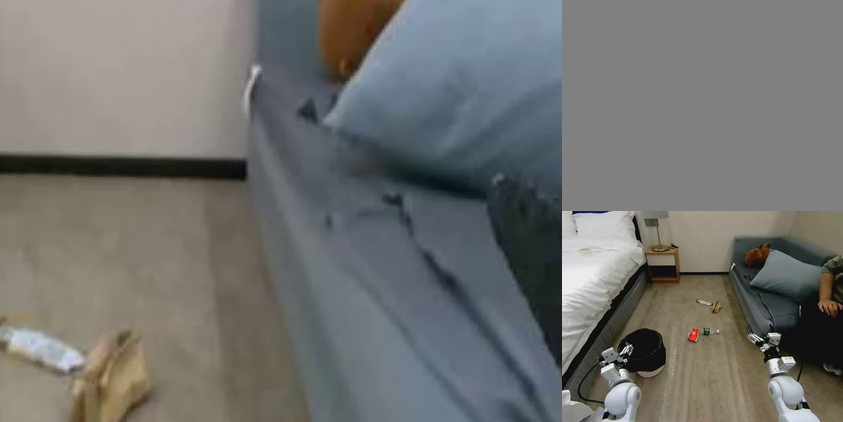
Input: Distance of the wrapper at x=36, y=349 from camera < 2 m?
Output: yep
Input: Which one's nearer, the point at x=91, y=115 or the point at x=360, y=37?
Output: The point at x=360, y=37 is in front.
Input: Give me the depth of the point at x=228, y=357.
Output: The camera is 1.15 m from the point at x=228, y=357.
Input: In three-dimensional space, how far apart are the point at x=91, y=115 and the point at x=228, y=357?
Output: It comes to 0.90 m.
